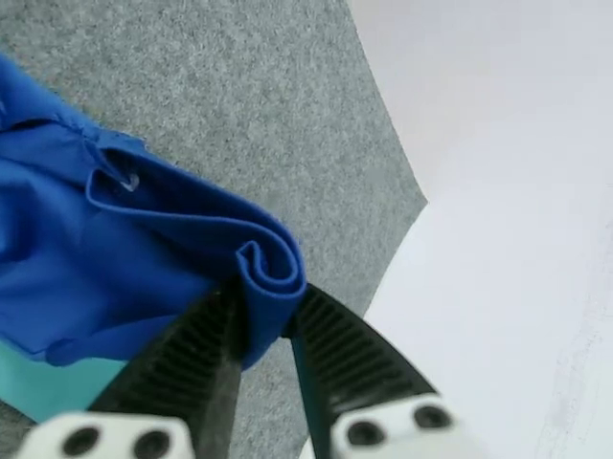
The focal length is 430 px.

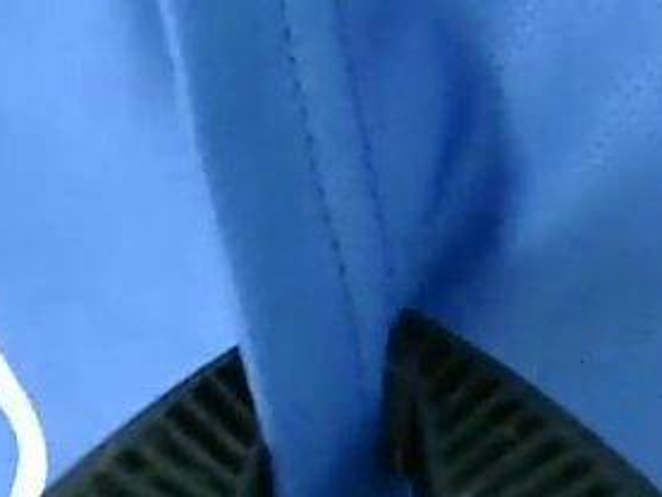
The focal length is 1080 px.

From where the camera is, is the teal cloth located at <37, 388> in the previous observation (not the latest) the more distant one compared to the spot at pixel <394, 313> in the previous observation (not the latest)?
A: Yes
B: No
B: No
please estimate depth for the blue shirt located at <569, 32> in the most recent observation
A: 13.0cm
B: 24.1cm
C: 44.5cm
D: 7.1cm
A: 13.0cm
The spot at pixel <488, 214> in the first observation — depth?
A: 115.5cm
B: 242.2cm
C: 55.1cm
C: 55.1cm
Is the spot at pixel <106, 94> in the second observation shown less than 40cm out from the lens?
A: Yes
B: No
A: Yes
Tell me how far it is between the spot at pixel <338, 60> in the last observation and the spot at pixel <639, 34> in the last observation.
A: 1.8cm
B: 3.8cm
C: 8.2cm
B: 3.8cm
